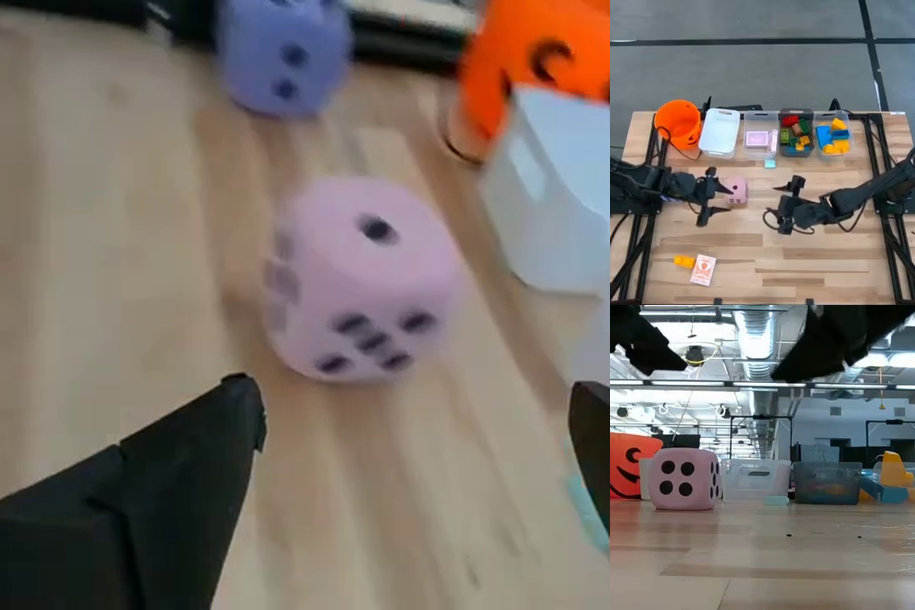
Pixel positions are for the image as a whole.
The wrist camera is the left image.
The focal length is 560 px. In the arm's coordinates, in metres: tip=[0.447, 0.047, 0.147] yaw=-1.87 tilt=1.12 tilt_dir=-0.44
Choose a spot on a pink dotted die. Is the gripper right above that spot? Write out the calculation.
Pink dotted die: pixel (356, 278)
Spot straight below the gripper: (278, 607)
Offset right in the image: about 0.007 m
Offset up in the image: about 0.110 m
Image right, in the arm's axes = (cos(yaw), sin(yaw)) = (cos(-1.87), sin(-1.87)) = (-0.295, -0.956)
Image up, in the arm's axes = (-sin(yaw), cos(yaw)) = (0.956, -0.295)
Move = offset right * image right + offset up * image up = 0.007 * (-0.295, -0.956) + 0.110 * (0.956, -0.295) = (0.103, -0.039) m
Goal = tip + move = (0.447, 0.047) + (0.103, -0.039) = (0.550, 0.008) m
Distance to move = sqrt(0.103^2 + (-0.039)^2) = 0.110 m
Lined up (within 0.02 m)? 0.110 >= 0.02, so no
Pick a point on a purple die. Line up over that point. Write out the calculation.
Purple die: pixel (283, 49)
Spot straight below the gripper: (278, 607)
Offset right in the image: about -0.046 m
Offset up in the image: about 0.331 m
Image right, in the arm's axes = (cos(yaw), sin(yaw)) = (cos(-1.87), sin(-1.87)) = (-0.295, -0.956)
Image up, in the arm's axes = (-sin(yaw), cos(yaw)) = (0.956, -0.295)
Move = offset right * image right + offset up * image up = -0.046 * (-0.295, -0.956) + 0.331 * (0.956, -0.295) = (0.330, -0.054) m
Goal = tip + move = (0.447, 0.047) + (0.330, -0.054) = (0.777, -0.007) m
Distance to move = sqrt(0.330^2 + (-0.054)^2) = 0.334 m
Lined up before moving (within 0.02 m)? 0.334 >= 0.02, so no
